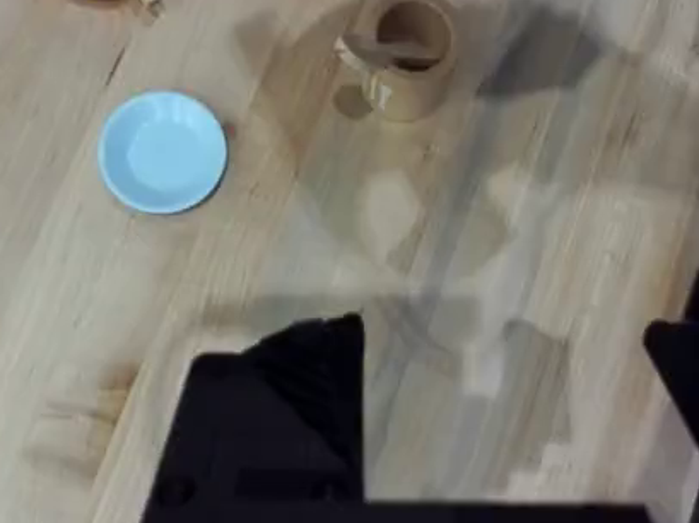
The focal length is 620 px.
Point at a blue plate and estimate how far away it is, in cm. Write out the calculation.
Location: (163, 141)
Edges: (99, 152), (226, 152)
Apparent size = 226 - 99 = 127 px
Real size ≈ 7.8 cm
Depth = focal length * real size / apparent size = 620 * 7.8 / 127 = 38.1 cm
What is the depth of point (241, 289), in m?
0.395
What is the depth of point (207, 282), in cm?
39.4
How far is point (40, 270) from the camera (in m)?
0.388
